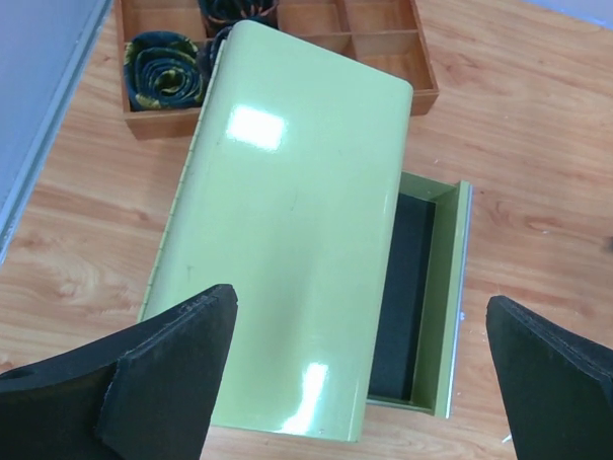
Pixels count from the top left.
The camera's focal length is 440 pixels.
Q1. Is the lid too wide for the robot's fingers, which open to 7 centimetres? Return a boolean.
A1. True

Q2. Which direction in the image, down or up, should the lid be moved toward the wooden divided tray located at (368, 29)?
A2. up

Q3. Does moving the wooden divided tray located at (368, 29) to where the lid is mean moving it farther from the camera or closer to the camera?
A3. closer

